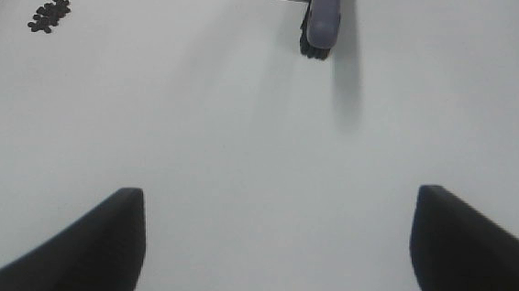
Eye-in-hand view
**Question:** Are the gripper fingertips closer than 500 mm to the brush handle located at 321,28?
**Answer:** yes

